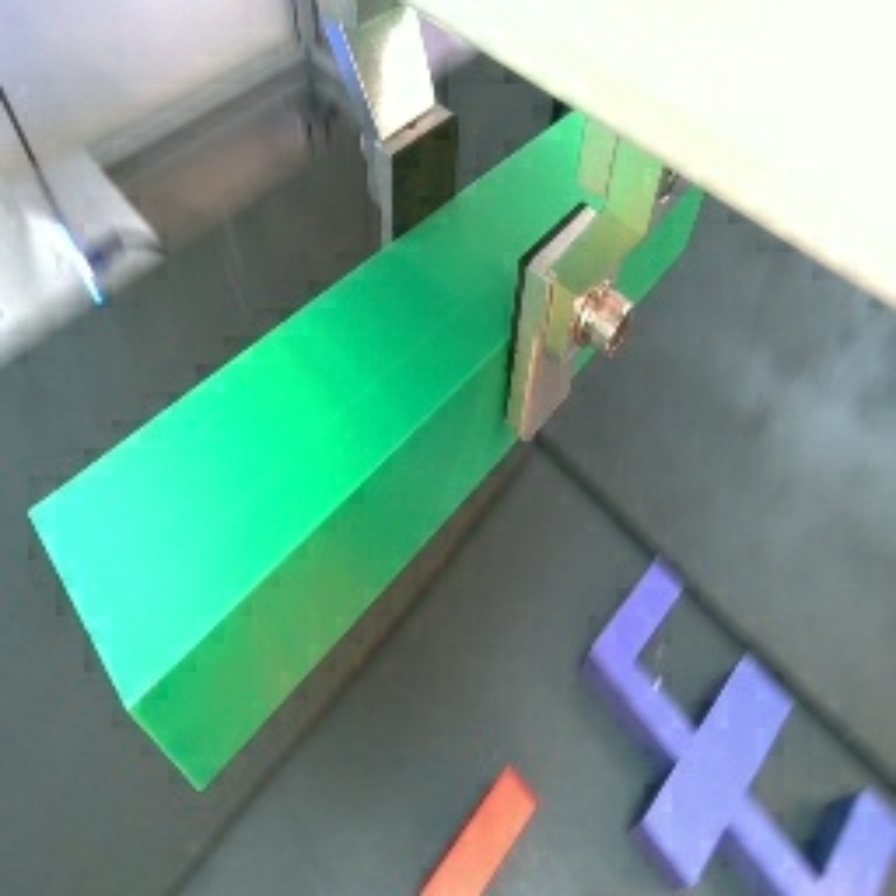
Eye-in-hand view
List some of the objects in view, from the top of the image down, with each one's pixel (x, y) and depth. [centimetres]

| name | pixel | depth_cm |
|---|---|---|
| purple plastic block | [705, 803] | 28.5 |
| red block | [502, 817] | 27.9 |

